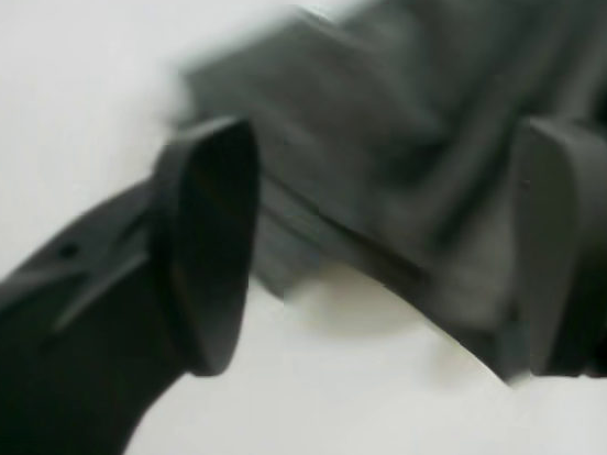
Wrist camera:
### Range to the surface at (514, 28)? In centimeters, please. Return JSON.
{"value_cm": 20.6}

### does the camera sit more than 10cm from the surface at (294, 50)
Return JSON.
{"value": true}

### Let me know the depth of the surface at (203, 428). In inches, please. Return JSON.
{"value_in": 11.3}

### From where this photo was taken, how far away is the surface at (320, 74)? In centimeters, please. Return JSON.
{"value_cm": 23.0}

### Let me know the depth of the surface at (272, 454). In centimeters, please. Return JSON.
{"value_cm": 28.0}

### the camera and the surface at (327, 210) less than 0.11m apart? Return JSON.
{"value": false}

